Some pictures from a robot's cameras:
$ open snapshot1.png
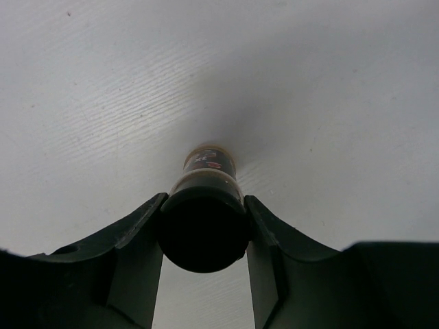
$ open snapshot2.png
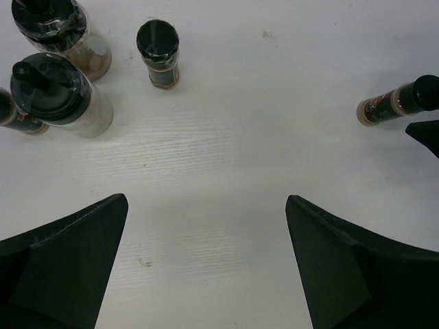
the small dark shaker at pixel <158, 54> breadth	3.6 centimeters
